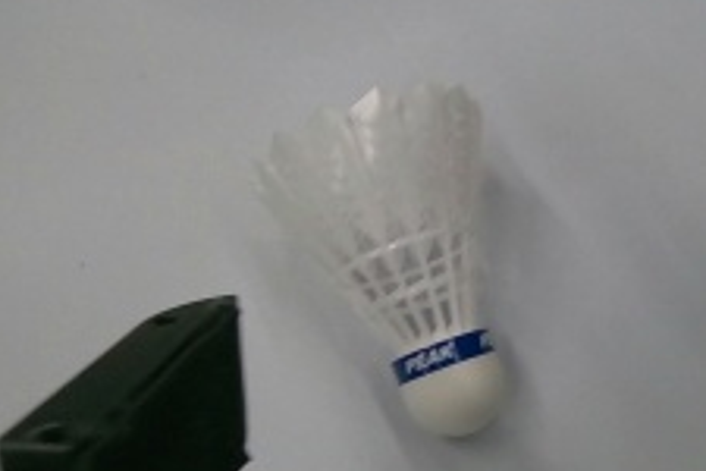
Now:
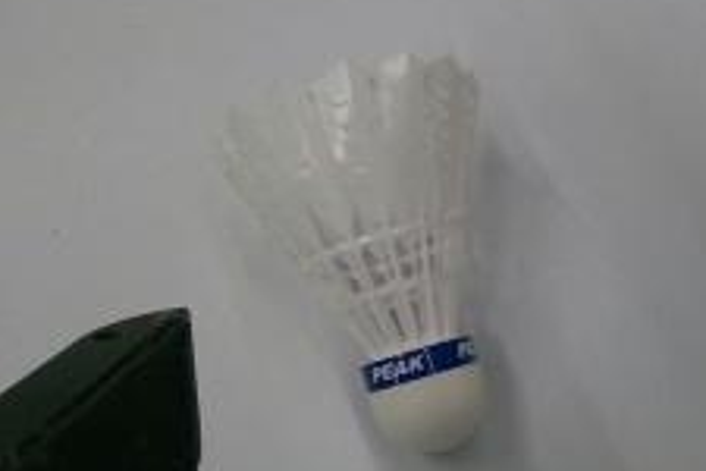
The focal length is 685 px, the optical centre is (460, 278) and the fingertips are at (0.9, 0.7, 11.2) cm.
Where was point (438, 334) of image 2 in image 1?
[462, 326]
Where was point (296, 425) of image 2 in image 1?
[327, 423]
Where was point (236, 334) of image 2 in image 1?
[265, 346]
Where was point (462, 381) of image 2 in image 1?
[484, 368]
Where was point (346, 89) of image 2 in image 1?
[378, 113]
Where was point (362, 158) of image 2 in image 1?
[393, 172]
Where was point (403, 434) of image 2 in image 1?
[433, 419]
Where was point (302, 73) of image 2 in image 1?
[337, 102]
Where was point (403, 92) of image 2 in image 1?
[425, 115]
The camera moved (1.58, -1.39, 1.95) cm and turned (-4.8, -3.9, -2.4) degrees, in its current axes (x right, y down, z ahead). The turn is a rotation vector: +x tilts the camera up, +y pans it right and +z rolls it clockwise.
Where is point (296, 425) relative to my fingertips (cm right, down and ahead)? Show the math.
Same point in image 1: (327, 423)
Lens distortion: small
Without the rotation = (327, 423) rotated by (4.8, 3.9, 2.4) degrees = (372, 358)
Parallax in x = 372 - 296 = 76 px
Pixels from centre = 372 - 460 = -88 px
Depth = (focal length · move right - pixels from centre · move ahead) / parallax = (685 · 1.58 - (-88) · 1.95) / 76 = (1082.3 - (-171.6)) / 76 = 1253.9 / 76 = 16.5 cm
Right of the camera = (x - centre x) · depth / focal length = (296 - 460) · 16.5 / 685 = -4.0 cm
Down from the camera = (y - centre y) · depth / focal length = (425 - 278) · 16.5 / 685 = 3.5 cm
From the fingertips = (right, down, depth) - fingertips = (-4.0, 3.5, 16.5) - (0.9, 0.7, 11.2) = (-4.9, 2.8, 5.3) cm
Between the fingers? no
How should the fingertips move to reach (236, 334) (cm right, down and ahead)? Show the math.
Same point in image 1: (265, 346)
Lens distortion: small
Without the rotation = (265, 346) rotated by (4.8, 3.9, 2.4) degrees = (314, 281)
Parallax in x = 314 - 236 = 78 px
Pixels from centre = 314 - 460 = -146 px
Depth = (focal length · move right - pixels from centre · move ahead) / parallax = (685 · 1.58 - (-146) · 1.95) / 78 = (1082.3 - (-284.7)) / 78 = 1367 / 78 = 17.5 cm
Right of the camera = (x - centre x) · depth / focal length = (236 - 460) · 17.5 / 685 = -5.7 cm
Down from the camera = (y - centre y) · depth / focal length = (334 - 278) · 17.5 / 685 = 1.4 cm
From the fingertips = (right, down, depth) - fingertips = (-5.7, 1.4, 17.5) - (0.9, 0.7, 11.2) = (-6.6, 0.7, 6.3) cm
Between the fingers? no
